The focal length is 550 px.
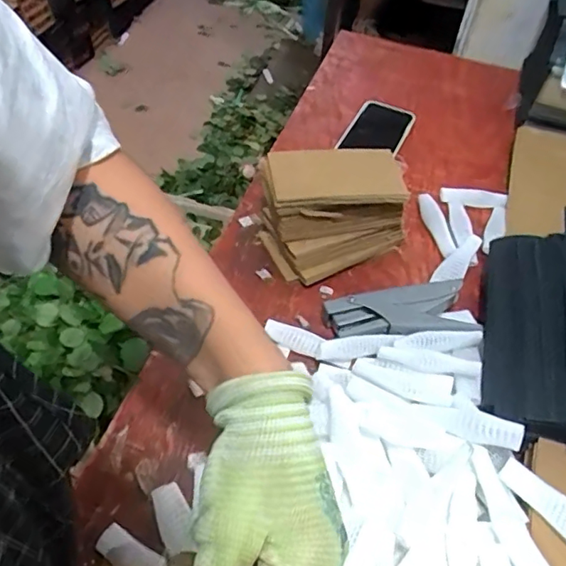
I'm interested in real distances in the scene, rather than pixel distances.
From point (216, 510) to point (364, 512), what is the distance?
0.590 feet

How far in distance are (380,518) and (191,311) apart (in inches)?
8.59

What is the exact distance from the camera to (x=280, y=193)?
569 mm

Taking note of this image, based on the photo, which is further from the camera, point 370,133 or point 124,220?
point 370,133

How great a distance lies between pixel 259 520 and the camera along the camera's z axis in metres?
0.246

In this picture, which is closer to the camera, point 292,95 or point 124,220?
point 124,220

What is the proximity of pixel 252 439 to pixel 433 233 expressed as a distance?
46.2 centimetres

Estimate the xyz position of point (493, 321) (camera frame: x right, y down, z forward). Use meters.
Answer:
(0.209, 0.038, 0.544)

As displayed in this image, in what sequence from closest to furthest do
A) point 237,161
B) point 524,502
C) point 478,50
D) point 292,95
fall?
point 524,502 < point 478,50 < point 237,161 < point 292,95

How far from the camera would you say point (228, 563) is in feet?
0.795

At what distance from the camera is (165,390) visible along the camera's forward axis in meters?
0.511

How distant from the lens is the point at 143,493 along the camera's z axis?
1.490 feet

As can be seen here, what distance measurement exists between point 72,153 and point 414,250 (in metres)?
0.443

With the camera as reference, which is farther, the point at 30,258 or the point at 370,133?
the point at 370,133

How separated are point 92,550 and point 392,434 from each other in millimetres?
245

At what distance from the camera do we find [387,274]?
61.8cm

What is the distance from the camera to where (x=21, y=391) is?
0.785 feet

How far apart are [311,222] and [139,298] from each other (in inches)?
11.68

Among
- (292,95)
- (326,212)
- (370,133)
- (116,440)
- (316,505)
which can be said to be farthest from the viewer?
(292,95)

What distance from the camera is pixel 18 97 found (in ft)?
0.828

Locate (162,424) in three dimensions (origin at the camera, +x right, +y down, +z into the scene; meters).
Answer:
(-0.106, 0.124, 0.491)

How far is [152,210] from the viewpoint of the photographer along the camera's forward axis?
0.319 metres

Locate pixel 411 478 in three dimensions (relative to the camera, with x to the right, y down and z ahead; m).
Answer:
(0.098, 0.149, 0.423)
